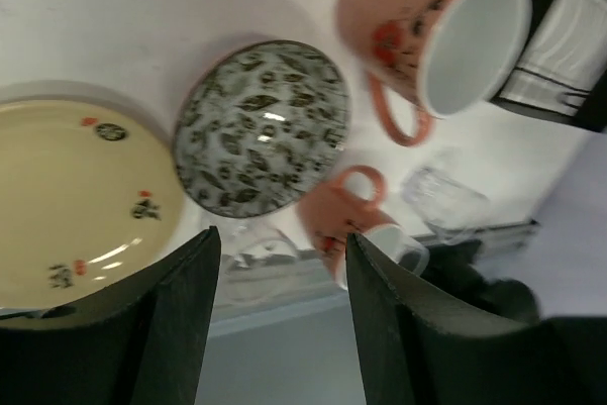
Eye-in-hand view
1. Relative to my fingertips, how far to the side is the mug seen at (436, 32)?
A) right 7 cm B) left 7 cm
A
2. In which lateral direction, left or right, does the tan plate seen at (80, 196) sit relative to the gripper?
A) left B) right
A
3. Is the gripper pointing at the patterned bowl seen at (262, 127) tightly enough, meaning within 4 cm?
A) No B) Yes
A
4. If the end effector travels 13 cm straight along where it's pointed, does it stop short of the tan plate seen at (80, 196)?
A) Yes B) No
B
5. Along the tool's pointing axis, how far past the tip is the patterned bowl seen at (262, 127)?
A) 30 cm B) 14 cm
B
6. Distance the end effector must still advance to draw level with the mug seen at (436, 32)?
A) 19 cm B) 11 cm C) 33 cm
B
